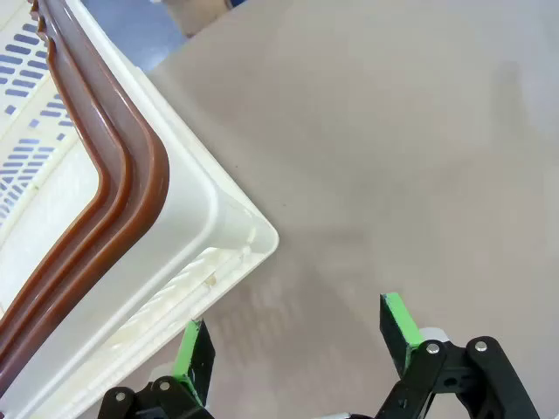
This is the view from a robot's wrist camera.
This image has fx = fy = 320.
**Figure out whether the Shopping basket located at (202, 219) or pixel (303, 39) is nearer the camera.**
The Shopping basket located at (202, 219) is nearer the lens.

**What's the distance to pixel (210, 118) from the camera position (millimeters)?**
Looks like 291 mm.

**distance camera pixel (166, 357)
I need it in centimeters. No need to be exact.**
Pixel (166, 357) sits about 26 cm away.

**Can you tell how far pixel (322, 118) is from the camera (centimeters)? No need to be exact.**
Its depth is about 28 cm.

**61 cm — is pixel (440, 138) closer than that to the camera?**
Yep.

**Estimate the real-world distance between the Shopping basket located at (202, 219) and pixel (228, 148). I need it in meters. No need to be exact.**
Looks like 0.20 m.

